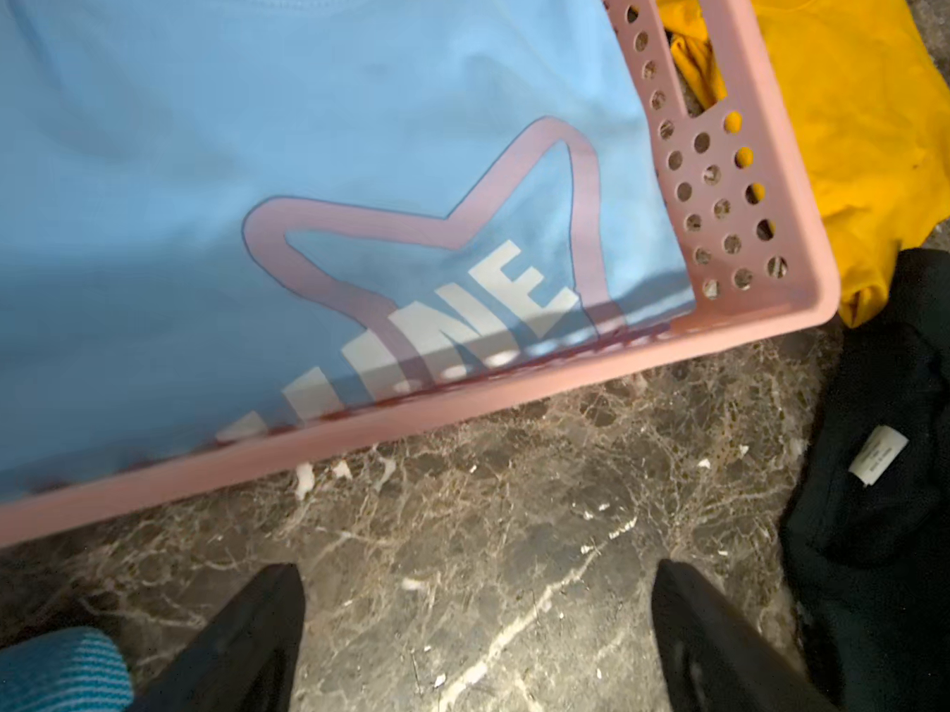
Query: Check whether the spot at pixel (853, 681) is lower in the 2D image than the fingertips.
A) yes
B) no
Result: A)
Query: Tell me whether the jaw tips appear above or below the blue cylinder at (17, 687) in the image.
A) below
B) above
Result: B)
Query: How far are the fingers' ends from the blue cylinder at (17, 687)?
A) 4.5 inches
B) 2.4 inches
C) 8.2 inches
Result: A)
